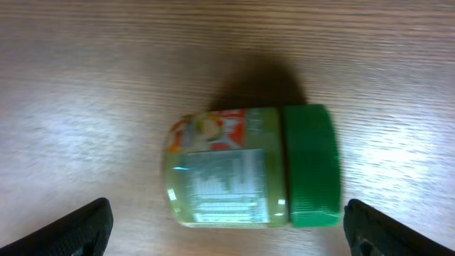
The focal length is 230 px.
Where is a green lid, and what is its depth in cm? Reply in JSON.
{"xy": [315, 195], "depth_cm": 10.3}
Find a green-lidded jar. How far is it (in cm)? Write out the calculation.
Location: (234, 148)
Edge pixels: (164, 171), (337, 164)
Apparent span = √((337 - 164)² + (171 - 164)²) = 173 px
Actual span ≈ 8.2 cm
Distance = focal length × actual span / apparent span = 230 × 8.2 / 173 = 10.9 cm
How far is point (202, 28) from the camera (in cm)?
13.8
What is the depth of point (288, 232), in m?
0.20
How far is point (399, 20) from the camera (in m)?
0.12
